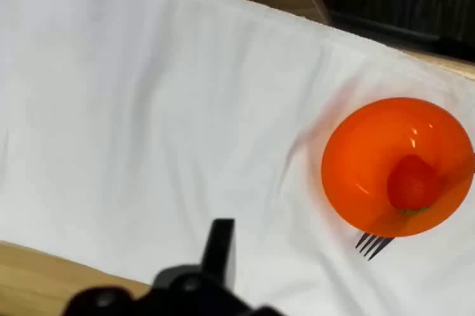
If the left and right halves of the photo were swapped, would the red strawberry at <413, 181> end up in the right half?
No.
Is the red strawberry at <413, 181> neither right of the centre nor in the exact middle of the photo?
No.
